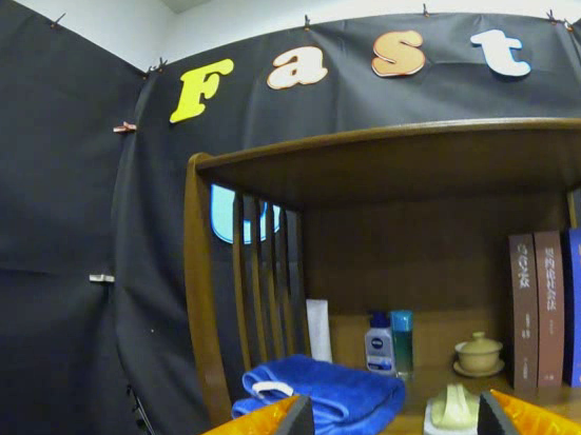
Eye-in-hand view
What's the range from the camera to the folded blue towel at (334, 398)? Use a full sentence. From the lens, the folded blue towel at (334, 398) is about 34.5 centimeters away.
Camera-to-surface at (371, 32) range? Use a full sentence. The distance between the lens and the surface at (371, 32) is 114.2 centimeters.
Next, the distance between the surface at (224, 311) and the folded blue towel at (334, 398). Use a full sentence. The surface at (224, 311) and the folded blue towel at (334, 398) are 76.8 centimeters apart.
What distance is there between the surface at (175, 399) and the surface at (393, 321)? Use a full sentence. Measured point to point, the surface at (175, 399) and the surface at (393, 321) are 105.1 centimeters apart.
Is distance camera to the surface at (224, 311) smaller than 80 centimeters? no
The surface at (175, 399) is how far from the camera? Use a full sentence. Looking through the camera, the surface at (175, 399) is about 112.5 centimeters away.
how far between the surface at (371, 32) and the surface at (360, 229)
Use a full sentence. A straight line from the surface at (371, 32) to the surface at (360, 229) would be 98.4 centimeters long.
